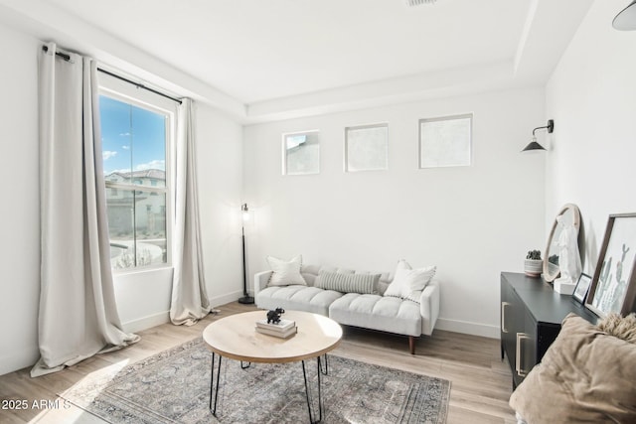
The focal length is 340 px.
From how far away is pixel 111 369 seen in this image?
9.09ft

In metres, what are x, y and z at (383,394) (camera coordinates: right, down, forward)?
(0.47, 1.31, 2.42)

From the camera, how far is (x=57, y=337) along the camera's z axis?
2854 mm

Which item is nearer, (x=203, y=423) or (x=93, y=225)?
(x=203, y=423)

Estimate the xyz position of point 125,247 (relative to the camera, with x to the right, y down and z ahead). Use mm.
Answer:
(-2092, 389, 3670)

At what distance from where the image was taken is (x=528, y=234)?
352 centimetres

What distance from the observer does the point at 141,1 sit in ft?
8.15

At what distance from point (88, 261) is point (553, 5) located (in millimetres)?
4150

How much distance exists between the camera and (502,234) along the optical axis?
3615 mm

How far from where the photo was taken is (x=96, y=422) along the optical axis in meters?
2.09

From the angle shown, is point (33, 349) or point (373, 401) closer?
point (373, 401)

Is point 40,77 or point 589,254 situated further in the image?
point 40,77

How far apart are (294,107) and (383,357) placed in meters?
3.12

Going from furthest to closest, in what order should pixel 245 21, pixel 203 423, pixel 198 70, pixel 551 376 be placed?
pixel 198 70 > pixel 245 21 > pixel 203 423 > pixel 551 376

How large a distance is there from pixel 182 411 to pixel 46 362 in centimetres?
140

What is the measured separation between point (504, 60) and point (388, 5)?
61.0 inches

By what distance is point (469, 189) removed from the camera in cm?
376

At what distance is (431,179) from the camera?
155 inches

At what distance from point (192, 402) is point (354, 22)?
10.2 feet

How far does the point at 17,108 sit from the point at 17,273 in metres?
1.32

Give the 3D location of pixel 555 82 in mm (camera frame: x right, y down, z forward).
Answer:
(2163, -1179, 3078)

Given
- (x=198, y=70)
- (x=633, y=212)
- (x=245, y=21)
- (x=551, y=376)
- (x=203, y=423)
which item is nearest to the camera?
(x=551, y=376)

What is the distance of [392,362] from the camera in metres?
2.95
